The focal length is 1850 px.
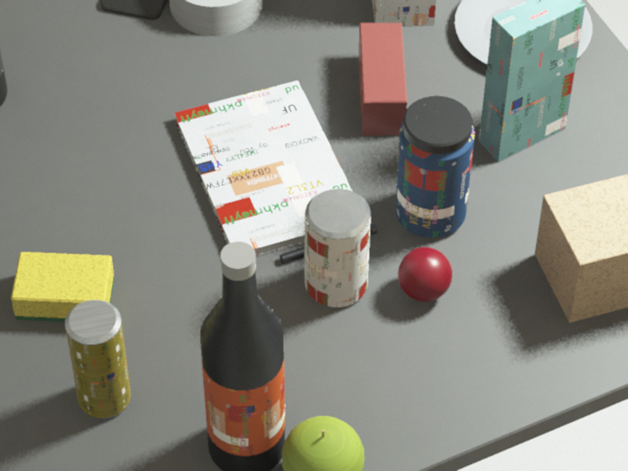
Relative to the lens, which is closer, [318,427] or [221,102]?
[318,427]

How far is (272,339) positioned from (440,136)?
33.6cm

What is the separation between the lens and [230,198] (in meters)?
2.01

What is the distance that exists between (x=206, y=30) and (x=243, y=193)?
10.28 inches

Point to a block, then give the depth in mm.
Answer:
(382, 78), 2064 mm

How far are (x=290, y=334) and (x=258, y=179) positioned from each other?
0.665 ft

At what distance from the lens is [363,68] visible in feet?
6.80

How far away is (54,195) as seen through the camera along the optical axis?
6.656 feet

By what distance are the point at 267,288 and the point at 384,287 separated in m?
0.12

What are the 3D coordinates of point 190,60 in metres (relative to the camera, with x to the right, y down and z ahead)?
(-0.143, -0.204, 2.159)

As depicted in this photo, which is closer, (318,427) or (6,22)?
(318,427)

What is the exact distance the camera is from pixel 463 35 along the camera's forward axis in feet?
7.10

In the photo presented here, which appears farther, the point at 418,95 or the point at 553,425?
the point at 418,95

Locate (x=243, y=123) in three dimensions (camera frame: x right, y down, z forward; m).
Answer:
(-0.079, -0.126, 2.078)

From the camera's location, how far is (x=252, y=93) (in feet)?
6.91

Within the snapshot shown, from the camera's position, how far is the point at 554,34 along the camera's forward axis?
6.395 ft

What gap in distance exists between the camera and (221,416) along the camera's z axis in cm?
173.1

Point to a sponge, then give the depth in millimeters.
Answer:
(59, 284), 1905 millimeters

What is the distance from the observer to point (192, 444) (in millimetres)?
1827
